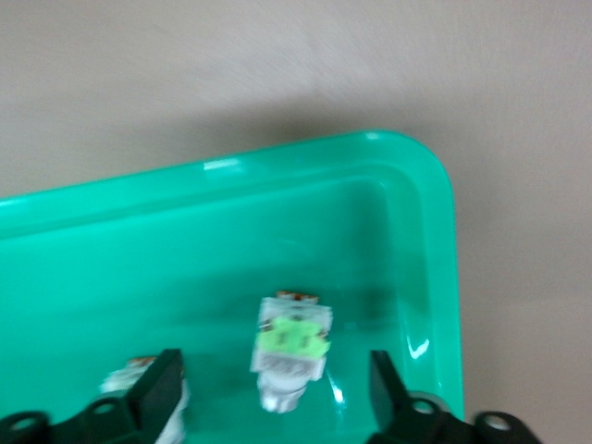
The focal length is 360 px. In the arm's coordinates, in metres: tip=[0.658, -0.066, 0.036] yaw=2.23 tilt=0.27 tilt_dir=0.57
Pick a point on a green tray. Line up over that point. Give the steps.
Green tray: at (436, 194)
Where the gripper would land: (279, 335)
Error right in the image ≈ 0.072 m
Error up in the image ≈ 0.072 m
Image right, in the arm's axes = (cos(yaw), sin(yaw)) = (cos(2.23), sin(2.23)) = (-0.612, 0.790)
Image up, in the arm's axes = (-sin(yaw), cos(yaw)) = (-0.790, -0.612)
Move = error right × image right + error up × image up = 0.072 × (-0.612, 0.790) + 0.072 × (-0.790, -0.612) = (-0.101, 0.013) m
Target = tip + move = (0.658, -0.066) + (-0.101, 0.013) = (0.557, -0.053) m
Distance to move = √((-0.101)² + 0.013²) = 0.102 m
Already lined up (within 0.02 m)? 0.102 ≥ 0.02, so no
